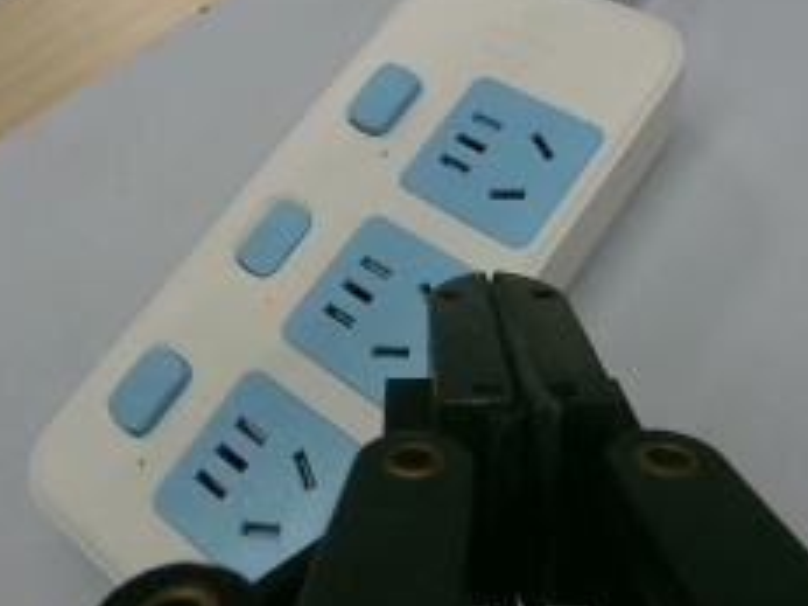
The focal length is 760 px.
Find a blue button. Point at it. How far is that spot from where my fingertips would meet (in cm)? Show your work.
Where the fingertips would meet: pixel (495, 335), depth: about 11.4 cm
Blue button: pixel (390, 89), depth: about 17.8 cm
Ahead = object depth - fingertip depth = 17.8 - 11.4 = 6.4 cm
Right of the fingertips: about -1.9 cm
Down from the fingertips: about -5.3 cm
Straight-line distance = sqrt(ahead^2 + right^2 + down^2) = sqrt(6.4^2 + (-1.9)^2 + (-5.3)^2) = 8.5 cm
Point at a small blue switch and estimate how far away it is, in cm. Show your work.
Pixel: (285, 225)
Opposite edges: (247, 269), (300, 208)
Apparent span = sqrt((300 - 247)^2 + (269 - 208)^2) = 81 px
Real span: about 1.8 cm
Depth = focal length * real span / apparent span = 760 * 1.8 / 81 = 16.9 cm
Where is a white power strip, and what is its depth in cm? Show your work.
Pixel: (470, 152)
Opposite edges: (114, 577), (605, 1)
Apparent span = sqrt((605 - 114)^2 + (577 - 1)^2) = 757 px
Real span: about 16.3 cm
Depth = focal length * real span / apparent span = 760 * 16.3 / 757 = 16.4 cm
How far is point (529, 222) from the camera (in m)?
0.158
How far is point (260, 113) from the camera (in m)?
0.224
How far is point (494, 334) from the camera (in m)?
0.096
